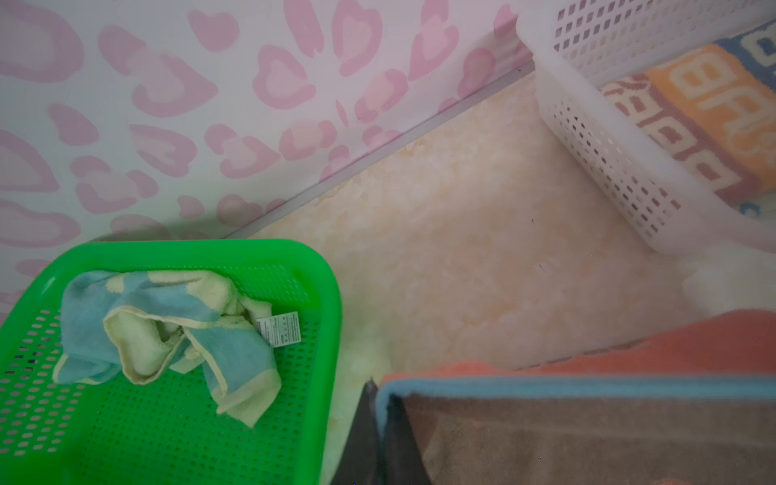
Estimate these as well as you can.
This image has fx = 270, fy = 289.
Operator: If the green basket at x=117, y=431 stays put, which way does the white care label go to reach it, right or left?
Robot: Left
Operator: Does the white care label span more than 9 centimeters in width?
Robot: No
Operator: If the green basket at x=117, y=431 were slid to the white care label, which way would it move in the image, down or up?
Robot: Up
